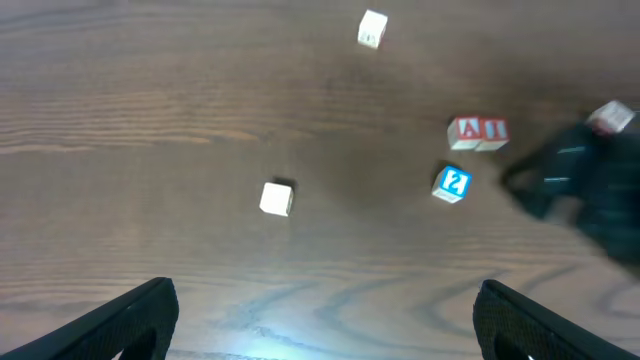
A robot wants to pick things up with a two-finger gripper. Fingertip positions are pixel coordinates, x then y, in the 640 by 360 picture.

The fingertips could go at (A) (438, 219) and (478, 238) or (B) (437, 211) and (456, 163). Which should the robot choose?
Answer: B

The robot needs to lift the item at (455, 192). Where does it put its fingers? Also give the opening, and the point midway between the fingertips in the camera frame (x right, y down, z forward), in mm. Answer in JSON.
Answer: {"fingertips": [[426, 178], [468, 195]], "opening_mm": 53, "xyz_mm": [150, 8, 391]}

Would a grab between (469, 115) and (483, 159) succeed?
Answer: Yes

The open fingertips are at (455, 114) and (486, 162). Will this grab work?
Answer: Yes

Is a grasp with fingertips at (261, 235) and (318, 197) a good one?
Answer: No

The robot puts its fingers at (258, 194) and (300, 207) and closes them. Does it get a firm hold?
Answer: Yes

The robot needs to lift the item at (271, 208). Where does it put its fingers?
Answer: [[257, 197], [299, 207]]

